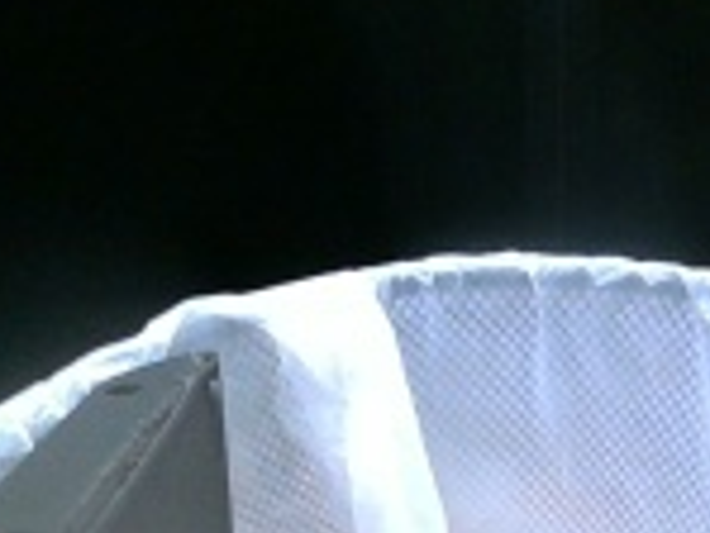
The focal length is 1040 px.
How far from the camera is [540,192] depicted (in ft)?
4.906

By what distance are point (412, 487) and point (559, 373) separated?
0.172 feet

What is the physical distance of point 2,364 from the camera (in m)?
1.208

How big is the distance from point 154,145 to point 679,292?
104.3 centimetres

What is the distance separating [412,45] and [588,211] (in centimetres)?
33.4

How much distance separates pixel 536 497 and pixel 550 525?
11mm

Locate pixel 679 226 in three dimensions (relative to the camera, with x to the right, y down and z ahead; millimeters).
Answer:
(445, -56, 1385)

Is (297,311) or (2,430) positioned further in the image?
(297,311)

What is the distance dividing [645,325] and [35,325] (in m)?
1.045

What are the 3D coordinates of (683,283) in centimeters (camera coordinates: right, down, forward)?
(8.7, 0.4, 26.7)

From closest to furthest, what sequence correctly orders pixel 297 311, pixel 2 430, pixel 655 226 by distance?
1. pixel 2 430
2. pixel 297 311
3. pixel 655 226

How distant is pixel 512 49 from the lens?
1.528 m

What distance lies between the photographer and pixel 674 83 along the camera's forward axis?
1313 mm

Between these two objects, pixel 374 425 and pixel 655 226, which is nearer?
pixel 374 425

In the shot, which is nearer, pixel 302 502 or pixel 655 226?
pixel 302 502

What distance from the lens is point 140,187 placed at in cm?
125.6

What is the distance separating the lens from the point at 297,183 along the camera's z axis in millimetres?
1390

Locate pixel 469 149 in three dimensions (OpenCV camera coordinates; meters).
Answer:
(0.174, -0.171, 1.548)

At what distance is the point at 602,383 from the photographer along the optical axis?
283 mm

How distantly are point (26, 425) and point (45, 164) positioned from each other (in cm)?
98.6

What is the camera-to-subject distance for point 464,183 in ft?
5.119

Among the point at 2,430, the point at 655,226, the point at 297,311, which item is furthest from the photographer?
the point at 655,226

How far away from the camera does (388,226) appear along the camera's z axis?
59.63 inches
